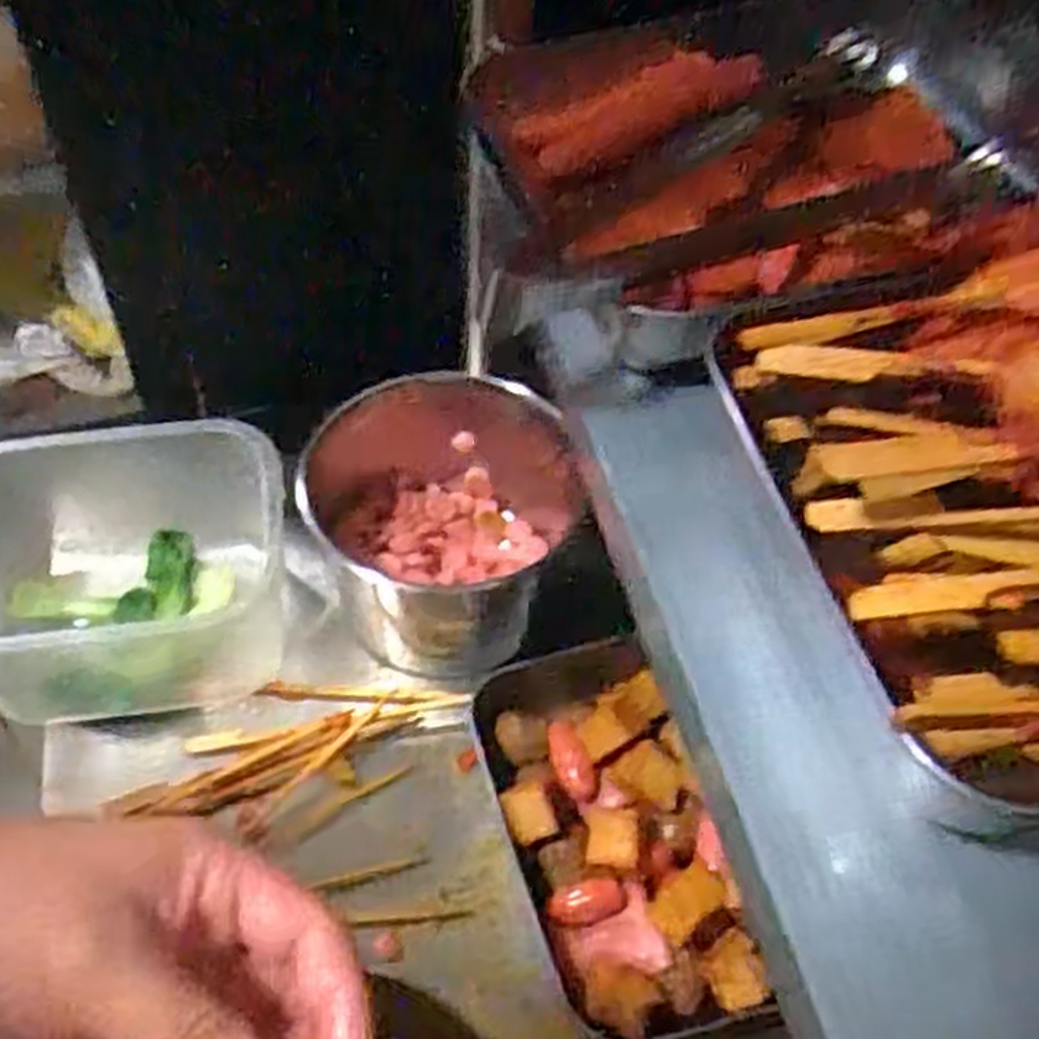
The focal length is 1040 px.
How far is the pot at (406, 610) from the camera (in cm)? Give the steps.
Opposite edges: (441, 370), (441, 682)
True size ≈ 18.4 cm
Apparent size = 682 - 370 = 312 px
Depth = focal length * true size / apparent size = 1040 * 18.4 / 312 = 61.3 cm
